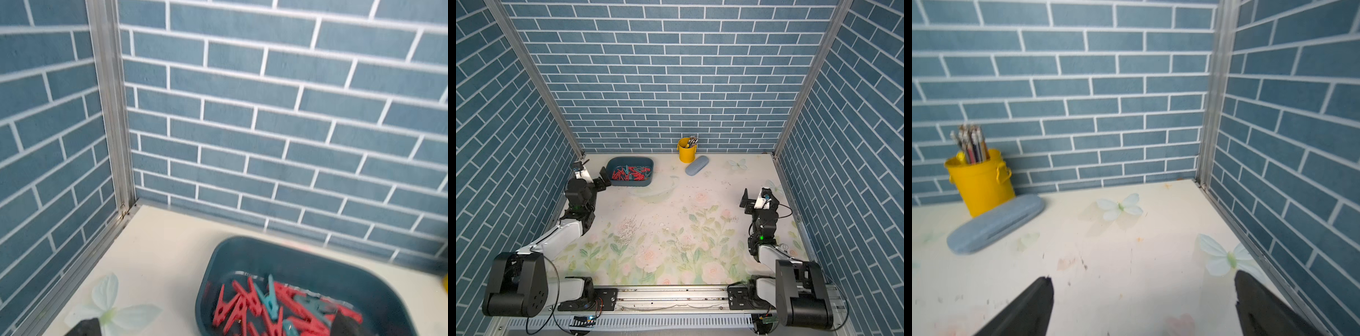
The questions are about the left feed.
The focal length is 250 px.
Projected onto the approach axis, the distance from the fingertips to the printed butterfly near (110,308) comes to 16.2 cm.
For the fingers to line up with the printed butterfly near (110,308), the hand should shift 14.1 cm to the left.
